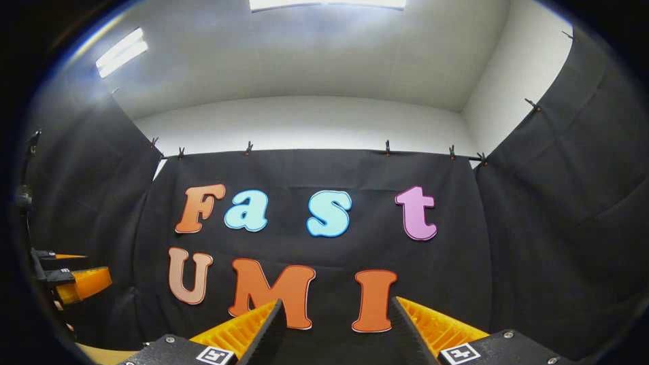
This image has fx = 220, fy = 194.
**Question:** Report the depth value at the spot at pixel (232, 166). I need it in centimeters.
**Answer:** about 108 centimeters

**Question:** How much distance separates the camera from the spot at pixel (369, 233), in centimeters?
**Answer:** about 82 centimeters

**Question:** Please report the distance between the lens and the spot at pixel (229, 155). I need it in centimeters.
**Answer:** about 113 centimeters

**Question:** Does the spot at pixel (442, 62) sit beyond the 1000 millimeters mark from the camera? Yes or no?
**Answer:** yes

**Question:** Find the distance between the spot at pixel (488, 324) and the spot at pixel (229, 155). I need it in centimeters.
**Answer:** about 157 centimeters

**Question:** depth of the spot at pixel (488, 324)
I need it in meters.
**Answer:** about 0.51 meters

